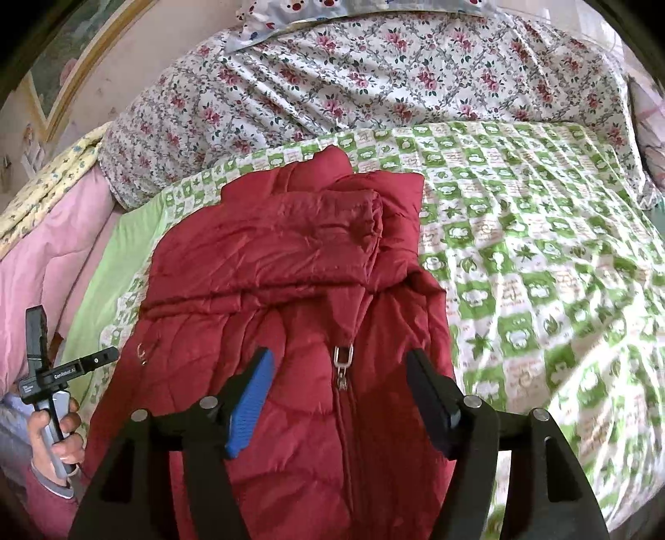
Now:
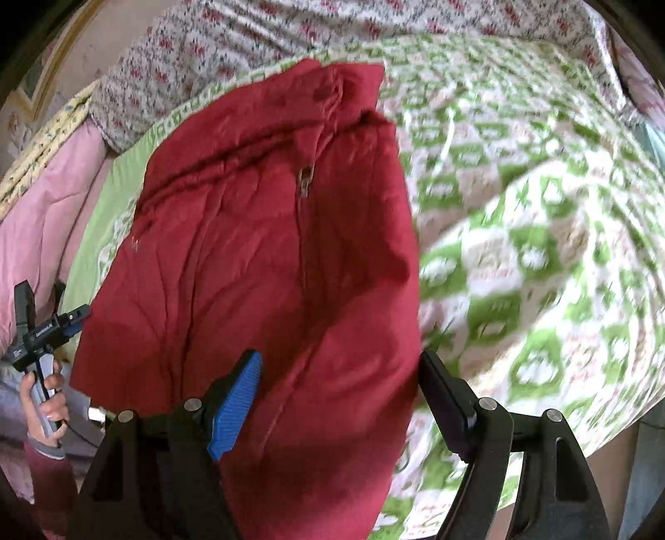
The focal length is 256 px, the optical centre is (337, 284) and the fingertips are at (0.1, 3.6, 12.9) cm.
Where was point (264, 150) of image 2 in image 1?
[289, 299]
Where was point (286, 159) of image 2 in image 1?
[317, 320]
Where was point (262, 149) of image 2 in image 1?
[287, 297]
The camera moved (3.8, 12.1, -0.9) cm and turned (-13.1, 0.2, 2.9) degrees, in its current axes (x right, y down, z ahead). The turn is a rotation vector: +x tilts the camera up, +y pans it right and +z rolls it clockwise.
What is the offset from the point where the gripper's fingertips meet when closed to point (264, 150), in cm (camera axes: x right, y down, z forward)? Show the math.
Match in image 1: (289, 299)
Lens distortion: too large to triangulate
Depth ≈ 27.3 cm
Right of the camera ≈ -8.9 cm
Down from the camera ≈ -16.3 cm
From the fingertips = (right, down, depth) − fingertips = (-8.9, -16.3, 27.3) − (0.1, 3.6, 12.9) = (-9.0, -19.9, 14.4) cm
Between the fingers? no
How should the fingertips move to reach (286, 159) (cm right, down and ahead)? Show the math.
Match in image 1: (317, 320)
Lens distortion: too large to triangulate
Depth ≈ 25.7 cm
Right of the camera ≈ -5.7 cm
Down from the camera ≈ -13.9 cm
From the fingertips = (right, down, depth) − fingertips = (-5.7, -13.9, 25.7) − (0.1, 3.6, 12.9) = (-5.8, -17.5, 12.8) cm
Between the fingers? no
